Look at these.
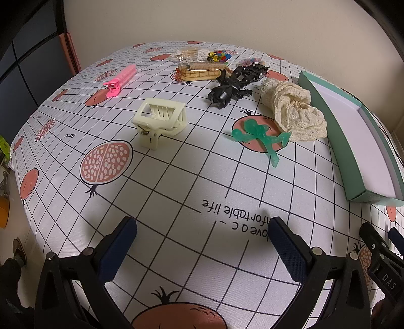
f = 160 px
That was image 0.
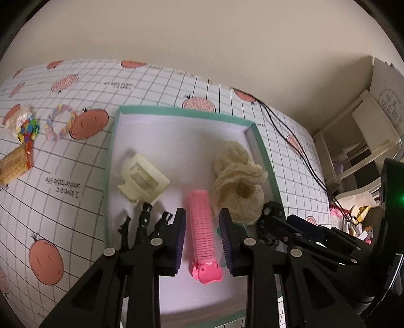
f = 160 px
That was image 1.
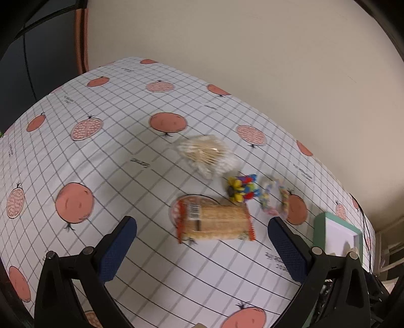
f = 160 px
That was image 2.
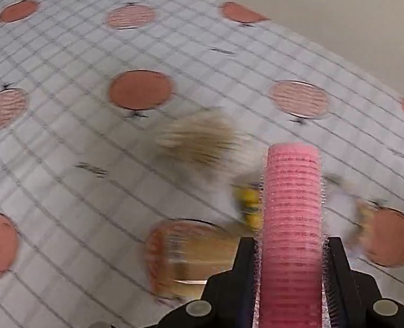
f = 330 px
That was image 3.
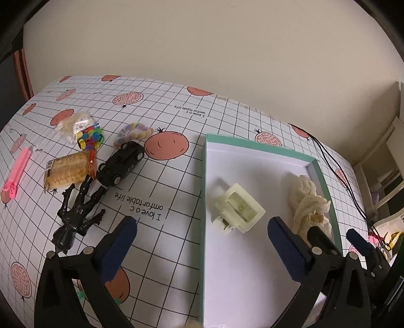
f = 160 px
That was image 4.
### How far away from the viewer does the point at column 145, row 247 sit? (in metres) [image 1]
approximately 0.070 meters

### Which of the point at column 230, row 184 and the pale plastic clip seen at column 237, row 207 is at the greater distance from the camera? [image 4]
the point at column 230, row 184

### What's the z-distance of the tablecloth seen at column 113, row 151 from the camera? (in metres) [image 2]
approximately 0.220 meters

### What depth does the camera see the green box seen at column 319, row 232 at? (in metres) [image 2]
approximately 0.213 meters

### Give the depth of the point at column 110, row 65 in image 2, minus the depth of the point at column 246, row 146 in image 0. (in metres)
0.229 meters

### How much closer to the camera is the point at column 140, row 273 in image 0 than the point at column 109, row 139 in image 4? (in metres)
0.132 meters

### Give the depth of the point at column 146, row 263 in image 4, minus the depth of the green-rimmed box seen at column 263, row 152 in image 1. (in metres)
-0.103 meters

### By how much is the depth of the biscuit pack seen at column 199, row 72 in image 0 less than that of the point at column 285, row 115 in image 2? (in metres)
0.159 meters

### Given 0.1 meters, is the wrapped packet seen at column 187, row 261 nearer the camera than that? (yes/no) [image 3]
no

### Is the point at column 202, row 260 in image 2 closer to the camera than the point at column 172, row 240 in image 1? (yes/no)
no

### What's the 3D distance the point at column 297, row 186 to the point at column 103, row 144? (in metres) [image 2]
approximately 0.377 meters

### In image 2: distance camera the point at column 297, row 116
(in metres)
approximately 0.360 meters

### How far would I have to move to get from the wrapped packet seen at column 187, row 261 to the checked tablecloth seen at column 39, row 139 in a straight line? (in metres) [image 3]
approximately 0.193 meters

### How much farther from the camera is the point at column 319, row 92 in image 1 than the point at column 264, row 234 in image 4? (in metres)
0.152 meters

